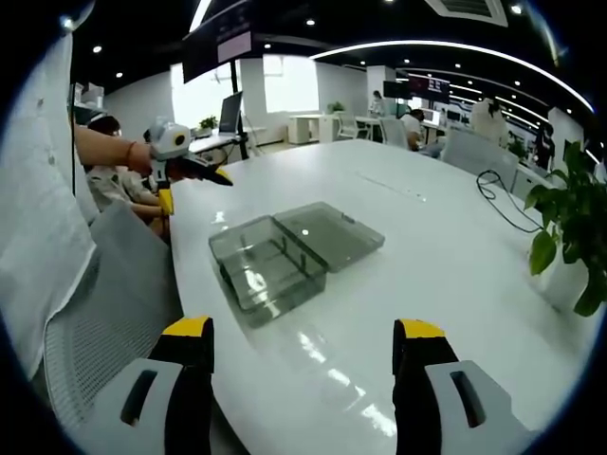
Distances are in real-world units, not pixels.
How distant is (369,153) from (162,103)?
488.1 cm

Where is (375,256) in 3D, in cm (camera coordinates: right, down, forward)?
(11.5, 4.0, 31.0)

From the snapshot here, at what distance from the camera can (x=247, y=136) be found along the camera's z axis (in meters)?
1.001

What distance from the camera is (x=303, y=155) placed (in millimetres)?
858

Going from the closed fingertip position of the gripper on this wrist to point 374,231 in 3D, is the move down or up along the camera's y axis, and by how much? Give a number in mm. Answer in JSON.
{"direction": "up", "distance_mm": 62}

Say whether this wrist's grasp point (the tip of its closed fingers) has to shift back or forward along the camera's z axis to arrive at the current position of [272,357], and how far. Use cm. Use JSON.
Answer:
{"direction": "forward", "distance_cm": 5.9}

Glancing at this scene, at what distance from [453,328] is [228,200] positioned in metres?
0.561

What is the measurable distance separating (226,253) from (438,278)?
34.5 cm

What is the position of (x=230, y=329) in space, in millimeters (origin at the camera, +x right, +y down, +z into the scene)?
(-89, 119, 213)

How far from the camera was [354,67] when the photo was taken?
15.694 feet

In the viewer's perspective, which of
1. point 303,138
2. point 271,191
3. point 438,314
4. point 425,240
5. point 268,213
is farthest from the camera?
point 303,138

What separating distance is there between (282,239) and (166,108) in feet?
16.680

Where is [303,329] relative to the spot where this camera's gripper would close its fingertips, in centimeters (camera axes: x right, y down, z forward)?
(-0.4, 5.1, 8.9)

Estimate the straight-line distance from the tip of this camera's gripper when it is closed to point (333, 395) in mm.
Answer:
103

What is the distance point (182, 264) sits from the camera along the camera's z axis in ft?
1.018

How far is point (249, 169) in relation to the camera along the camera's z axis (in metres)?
0.746

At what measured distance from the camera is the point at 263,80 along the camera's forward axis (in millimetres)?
4009

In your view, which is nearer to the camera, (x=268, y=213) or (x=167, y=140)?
(x=167, y=140)

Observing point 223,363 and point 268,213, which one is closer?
point 223,363

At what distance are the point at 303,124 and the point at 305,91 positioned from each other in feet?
4.066

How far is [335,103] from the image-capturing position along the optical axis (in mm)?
3760

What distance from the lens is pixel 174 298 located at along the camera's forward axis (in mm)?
262

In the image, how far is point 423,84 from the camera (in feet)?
5.678

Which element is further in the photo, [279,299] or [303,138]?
[303,138]

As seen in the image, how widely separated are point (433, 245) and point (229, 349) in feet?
1.215

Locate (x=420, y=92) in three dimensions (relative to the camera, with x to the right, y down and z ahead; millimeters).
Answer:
(1529, -1838, 1830)

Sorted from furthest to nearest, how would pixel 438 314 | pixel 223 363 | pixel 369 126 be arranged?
pixel 369 126 > pixel 438 314 > pixel 223 363
